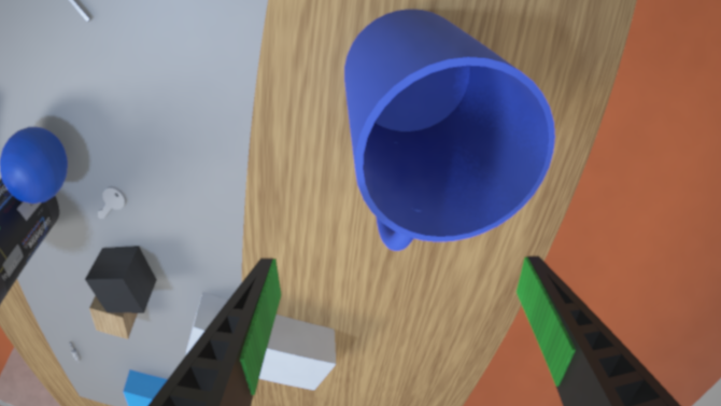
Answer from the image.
Question: If the hand keeps moving straight where it points, how far until the fingertips are level with the ball? A rough figure will do. Spell it out.
Answer: four inches

Question: Could you tell me how far to the left or right the block located at (287, 349) is from the fingers? A rough figure will do. Spell it out.
Answer: left by three inches

Question: side-to-side offset of the driver bit from fingertips
A rough figure will do. Spell it out.
Answer: left by eight inches

Question: Robot hand: nearer to the key or to the mug located at (441, 129)?
Answer: the mug

